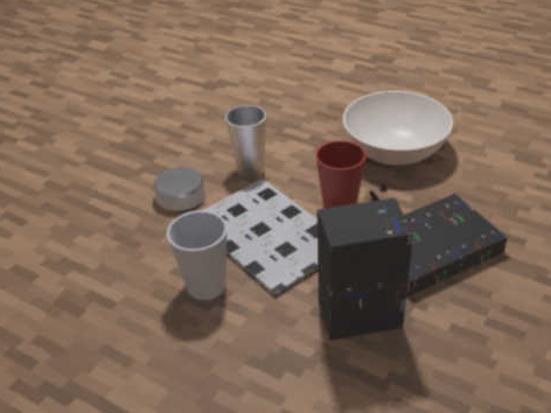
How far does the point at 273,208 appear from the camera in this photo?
1.104 meters

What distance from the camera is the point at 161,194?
1.109m

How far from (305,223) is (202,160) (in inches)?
10.59

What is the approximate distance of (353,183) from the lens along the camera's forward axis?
3.416 ft

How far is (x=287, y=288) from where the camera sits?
3.199ft

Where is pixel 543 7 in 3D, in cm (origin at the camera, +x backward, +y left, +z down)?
(-167.2, -67.7, -50.2)

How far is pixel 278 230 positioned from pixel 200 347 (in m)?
0.243

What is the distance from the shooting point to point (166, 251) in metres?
1.051

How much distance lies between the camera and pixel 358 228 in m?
0.811

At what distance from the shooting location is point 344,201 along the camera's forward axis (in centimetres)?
106.3

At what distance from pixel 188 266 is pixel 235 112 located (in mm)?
344

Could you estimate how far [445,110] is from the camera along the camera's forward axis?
3.941 ft

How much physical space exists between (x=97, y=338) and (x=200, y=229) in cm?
20.6

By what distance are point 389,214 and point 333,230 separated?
0.076 metres

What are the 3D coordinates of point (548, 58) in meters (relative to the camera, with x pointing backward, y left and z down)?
(-1.467, -0.604, -0.327)

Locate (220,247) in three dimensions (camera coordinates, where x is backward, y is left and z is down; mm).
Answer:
(-909, 75, 56)

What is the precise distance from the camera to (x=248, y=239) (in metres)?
1.048
